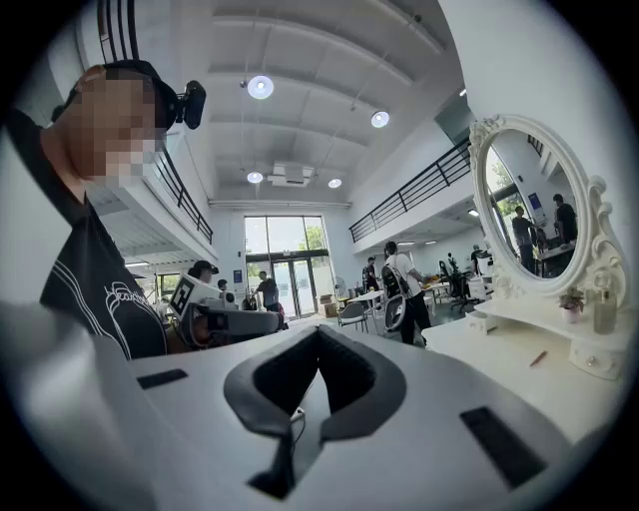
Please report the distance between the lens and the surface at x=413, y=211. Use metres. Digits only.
4.03
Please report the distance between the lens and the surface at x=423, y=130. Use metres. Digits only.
3.15
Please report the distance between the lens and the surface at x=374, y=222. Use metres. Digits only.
5.56
